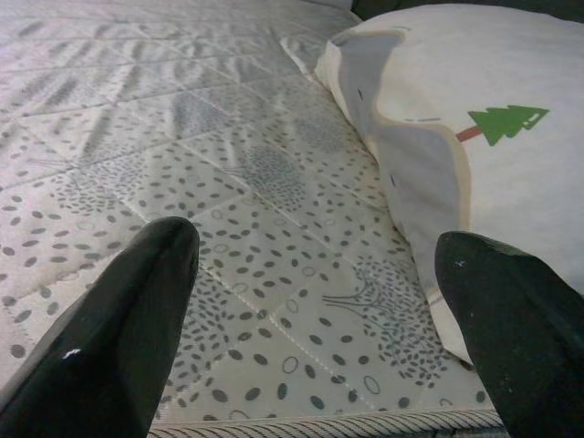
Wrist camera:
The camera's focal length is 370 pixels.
Q: Can you measure the spot at pixel (161, 391) to the spot at pixel (356, 265)?
A: 16.8 inches
B: 9.3 inches
A: B
Q: Find out if the spot at pixel (552, 186) is farther than 19 inches from the camera
A: Yes
B: No
A: B
Q: how about the spot at pixel (99, 294), is it farther than 6 inches from the camera
A: Yes
B: No
A: B
Q: What is the range offset of the spot at pixel (356, 265) behind the spot at pixel (161, 391)?
A: 15.5 inches
B: 4.9 inches
C: 8.8 inches
D: 27.5 inches
A: C
Q: What's the distance to the spot at pixel (176, 21) from the camera position?
A: 6.2 inches
B: 61.2 inches
C: 28.5 inches
D: 13.3 inches
A: C
Q: The spot at pixel (359, 201) — depth?
A: 8.8 inches
B: 25.1 inches
C: 14.9 inches
D: 5.2 inches
A: C
